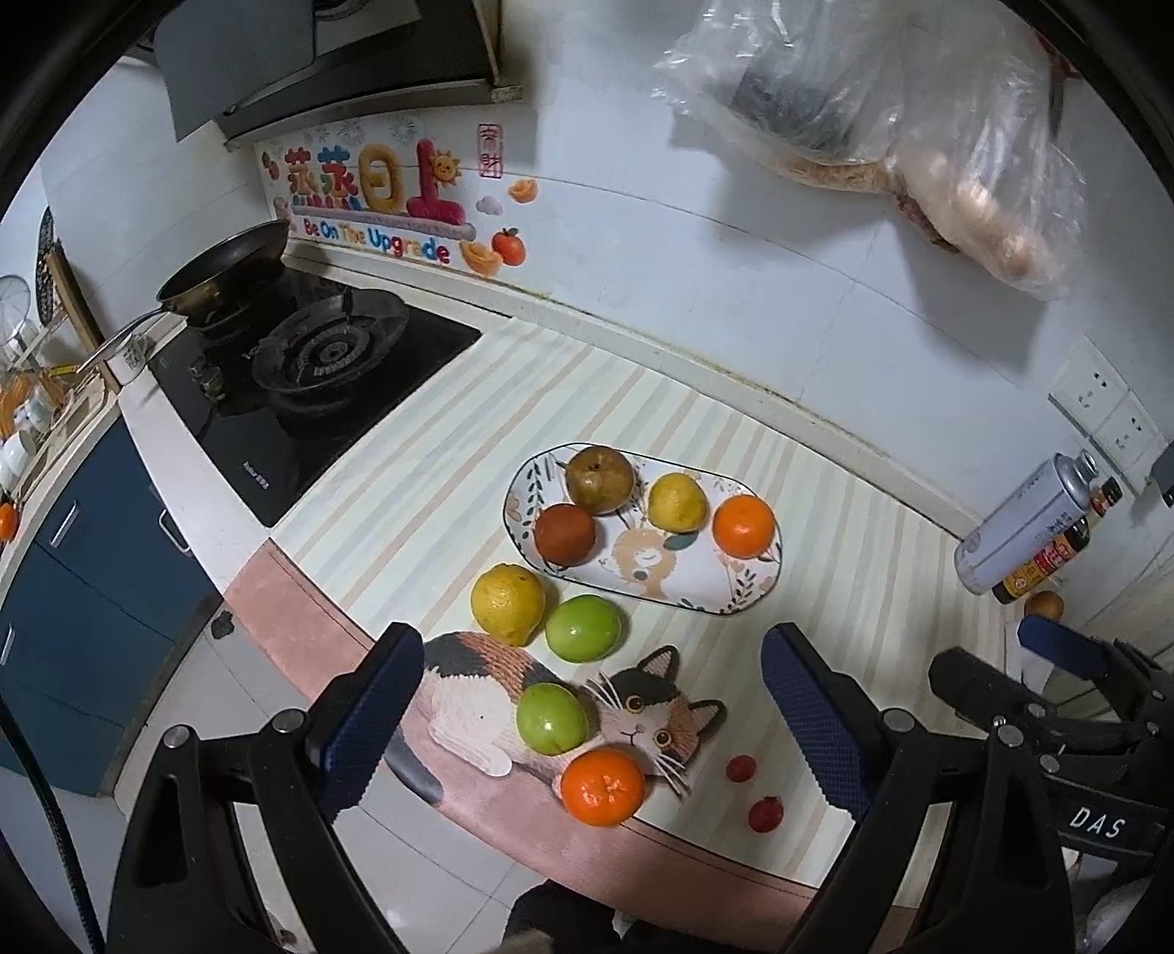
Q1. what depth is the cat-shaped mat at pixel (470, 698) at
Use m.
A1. 0.35 meters

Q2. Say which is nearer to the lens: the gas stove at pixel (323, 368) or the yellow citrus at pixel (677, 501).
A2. The yellow citrus

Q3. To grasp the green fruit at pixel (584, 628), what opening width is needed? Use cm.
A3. 7 centimeters

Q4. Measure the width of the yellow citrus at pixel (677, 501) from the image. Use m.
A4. 0.06 meters

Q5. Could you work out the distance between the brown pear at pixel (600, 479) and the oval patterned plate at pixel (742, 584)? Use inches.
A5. 7 inches

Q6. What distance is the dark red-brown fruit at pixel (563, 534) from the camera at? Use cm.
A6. 38 centimeters

